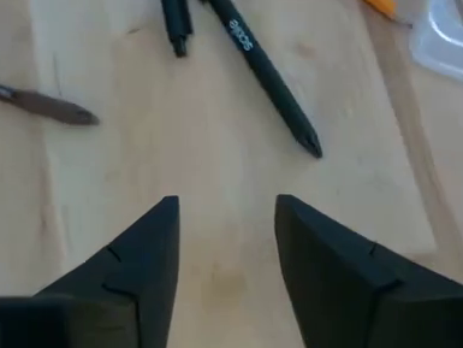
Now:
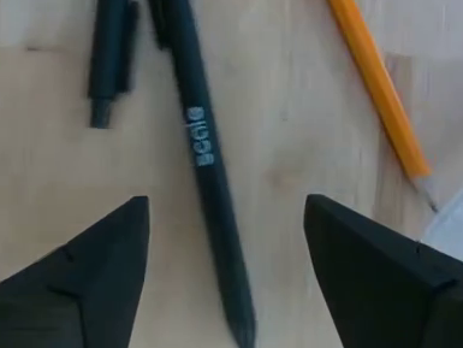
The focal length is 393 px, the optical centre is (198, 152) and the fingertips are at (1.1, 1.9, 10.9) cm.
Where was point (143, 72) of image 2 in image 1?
[197, 19]
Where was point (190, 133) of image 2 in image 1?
[234, 35]
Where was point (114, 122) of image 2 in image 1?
[190, 52]
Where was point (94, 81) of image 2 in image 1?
[171, 31]
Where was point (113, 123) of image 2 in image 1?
[189, 53]
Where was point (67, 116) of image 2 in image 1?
[163, 59]
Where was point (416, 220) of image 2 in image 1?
[404, 41]
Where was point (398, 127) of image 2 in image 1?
out of view
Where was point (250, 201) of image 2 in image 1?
[286, 64]
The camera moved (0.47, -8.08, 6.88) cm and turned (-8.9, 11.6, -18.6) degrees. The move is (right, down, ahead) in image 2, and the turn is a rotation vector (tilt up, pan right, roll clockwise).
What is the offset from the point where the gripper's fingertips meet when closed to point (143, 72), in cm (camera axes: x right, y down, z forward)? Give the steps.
Same point in image 1: (197, 19)
Lens distortion: small
Without the rotation = (197, 19) rotated by (8.9, -11.6, 18.6) degrees = (172, -60)
Disparity in y = -60 - 72 = -132 px
Pixels from centre = -60 - 152 = -212 px
Depth = (focal length * move down - pixels from centre * move ahead) / disparity = (393 * (-8.08) - (-212) * 6.88) / (-132) = (-3175.44 - (-1458.56)) / (-132) = -1716.88 / (-132) = 13.0 cm
Right of the camera = (x - centre x) * depth / focal length = (143 - 198) * 13.0 / 393 = -1.8 cm
Down from the camera = (y - centre y) * depth / focal length = (72 - 152) * 13.0 / 393 = -2.6 cm
From the fingertips = (right, down, depth) - fingertips = (-1.8, -2.6, 13.0) - (1.1, 1.9, 10.9) = (-2.9, -4.5, 2.1) cm
Would closing now pinch that exact spot? no
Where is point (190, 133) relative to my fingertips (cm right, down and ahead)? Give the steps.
Same point in image 1: (234, 35)
Lens distortion: small
Without the rotation = (234, 35) rotated by (8.9, -11.6, 18.6) degrees = (203, -27)
Disparity in y = -27 - 133 = -160 px
Pixels from centre = -27 - 152 = -179 px
Depth = (focal length * move down - pixels from centre * move ahead) / disparity = (393 * (-8.08) - (-179) * 6.88) / (-160) = (-3175.44 - (-1231.52)) / (-160) = -1943.92 / (-160) = 12.1 cm
Right of the camera = (x - centre x) * depth / focal length = (190 - 198) * 12.1 / 393 = -0.2 cm
Down from the camera = (y - centre y) * depth / focal length = (133 - 152) * 12.1 / 393 = -0.6 cm
From the fingertips = (right, down, depth) - fingertips = (-0.2, -0.6, 12.1) - (1.1, 1.9, 10.9) = (-1.3, -2.5, 1.2) cm
Would closing now pinch that exact spot? no
